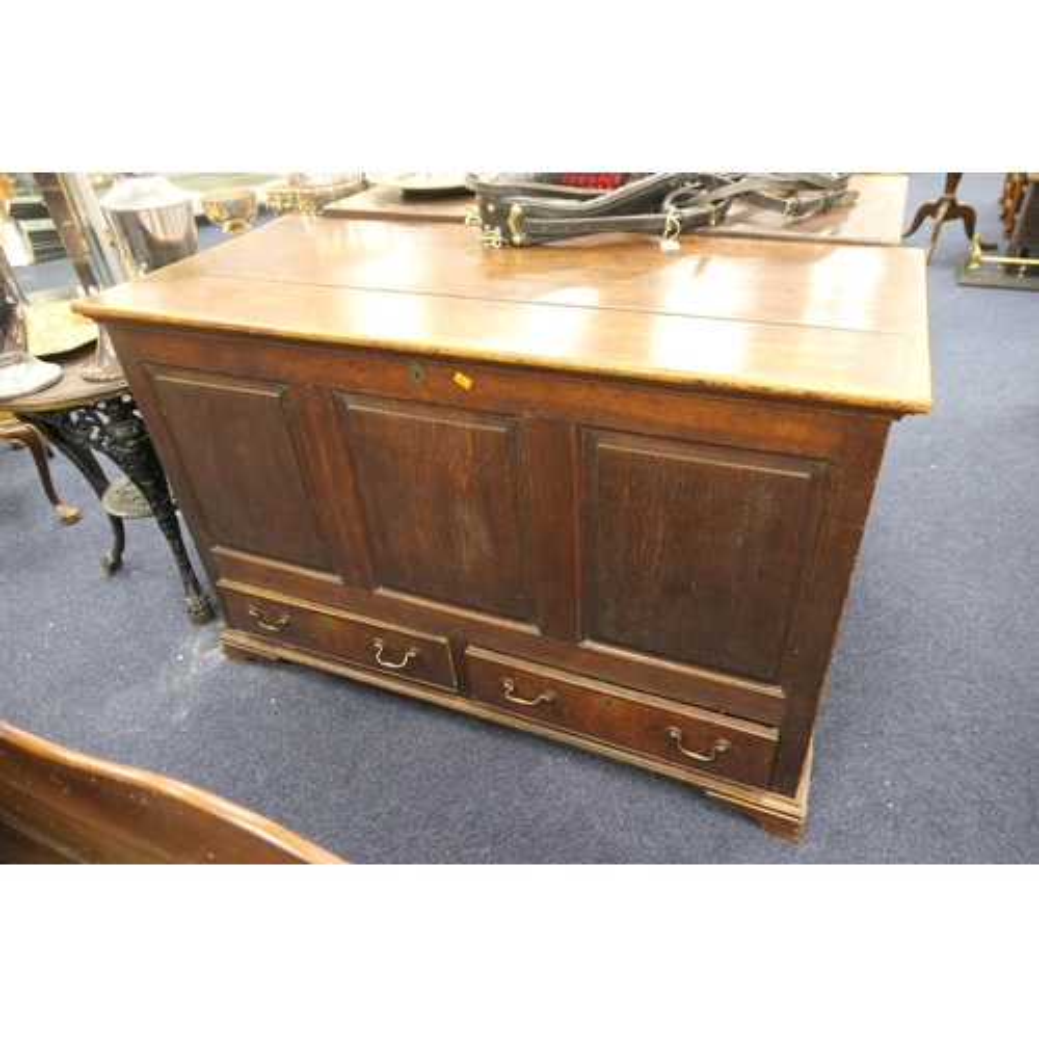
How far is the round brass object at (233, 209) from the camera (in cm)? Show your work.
Edge pixels: (203, 208), (258, 208)
Physical size: about 11.8 cm
Size in the image = 258 - 203 = 55 px
Focal length: about 730 px
Depth = focal length * physical size / size in the image = 730 * 11.8 / 55 = 156.6 cm
